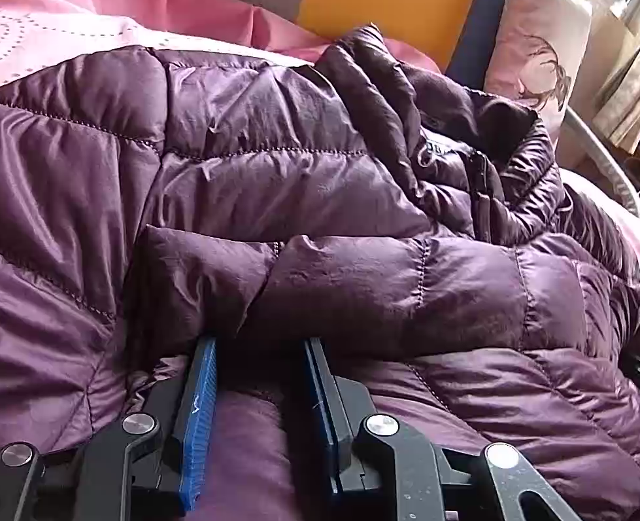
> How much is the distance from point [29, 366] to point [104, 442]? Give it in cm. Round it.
around 3 cm
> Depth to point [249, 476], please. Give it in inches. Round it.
around 3 in
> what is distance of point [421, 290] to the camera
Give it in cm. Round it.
around 12 cm
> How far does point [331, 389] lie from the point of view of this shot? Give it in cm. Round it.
around 9 cm
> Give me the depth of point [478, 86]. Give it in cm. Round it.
around 87 cm
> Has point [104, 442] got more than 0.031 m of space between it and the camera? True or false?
true
